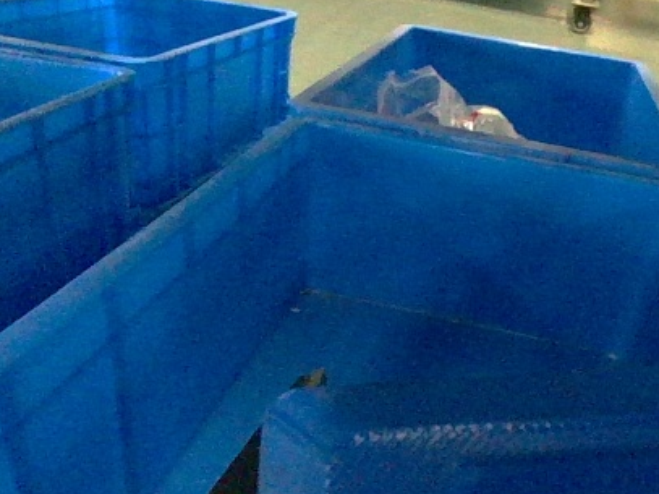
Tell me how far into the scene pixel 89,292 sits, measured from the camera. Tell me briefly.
About 293 mm from the camera.
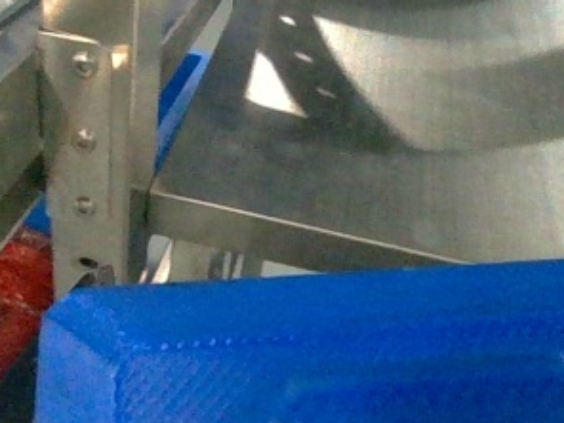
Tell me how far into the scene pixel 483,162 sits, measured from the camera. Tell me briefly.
About 549 mm from the camera.
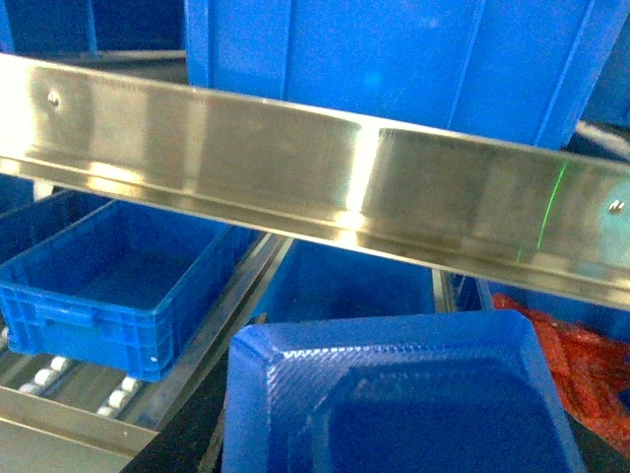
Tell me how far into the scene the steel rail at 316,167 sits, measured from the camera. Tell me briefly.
About 281 mm from the camera.
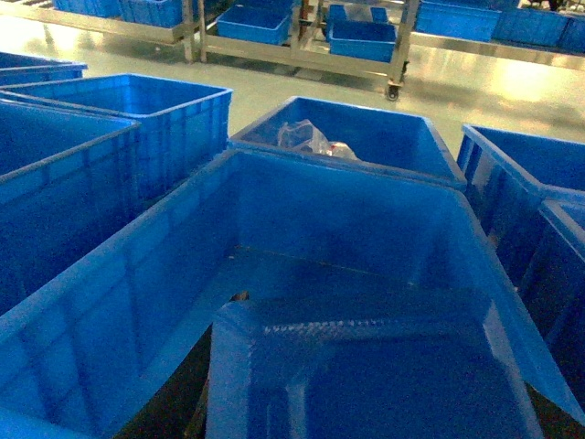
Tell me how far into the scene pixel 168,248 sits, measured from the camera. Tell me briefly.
About 360 mm from the camera.
